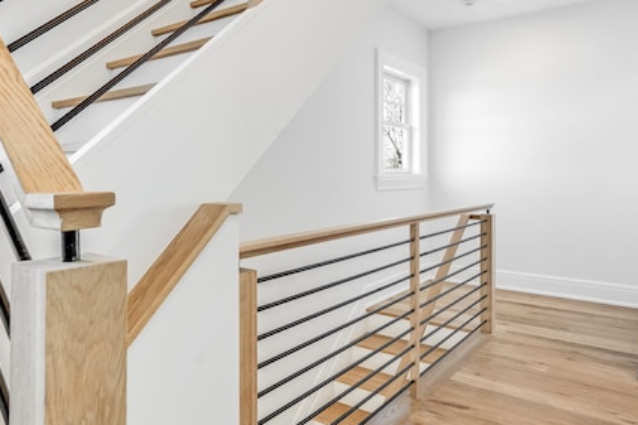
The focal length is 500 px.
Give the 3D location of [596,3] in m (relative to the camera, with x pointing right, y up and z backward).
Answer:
(2.39, 1.80, -4.09)

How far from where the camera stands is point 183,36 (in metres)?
2.13

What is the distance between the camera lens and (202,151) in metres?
1.47

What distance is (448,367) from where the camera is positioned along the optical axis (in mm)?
2807

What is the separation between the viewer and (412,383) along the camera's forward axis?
8.28 feet

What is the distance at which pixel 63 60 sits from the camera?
225 cm

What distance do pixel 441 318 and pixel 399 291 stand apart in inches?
31.5

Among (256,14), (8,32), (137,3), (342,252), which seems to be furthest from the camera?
(342,252)

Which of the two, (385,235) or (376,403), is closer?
(376,403)

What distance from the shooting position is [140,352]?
1.23 metres

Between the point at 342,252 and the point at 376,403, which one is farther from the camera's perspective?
the point at 342,252

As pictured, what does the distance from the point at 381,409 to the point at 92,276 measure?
1.95 metres

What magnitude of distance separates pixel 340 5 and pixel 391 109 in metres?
2.81

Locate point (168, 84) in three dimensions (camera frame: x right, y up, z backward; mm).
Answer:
(-408, 350, -1368)

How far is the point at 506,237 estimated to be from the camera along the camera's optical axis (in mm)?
4760

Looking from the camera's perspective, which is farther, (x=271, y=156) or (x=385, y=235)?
(x=385, y=235)

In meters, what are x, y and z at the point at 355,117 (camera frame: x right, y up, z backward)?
(0.30, 0.78, -4.06)

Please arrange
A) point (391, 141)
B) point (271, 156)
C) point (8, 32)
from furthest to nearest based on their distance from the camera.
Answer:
point (391, 141) > point (271, 156) > point (8, 32)

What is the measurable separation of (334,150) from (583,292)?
2.53 meters

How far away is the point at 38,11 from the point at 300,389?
2805 mm

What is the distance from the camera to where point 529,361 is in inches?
116

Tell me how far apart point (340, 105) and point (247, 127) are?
7.82 feet

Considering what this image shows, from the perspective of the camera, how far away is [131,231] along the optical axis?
131 centimetres
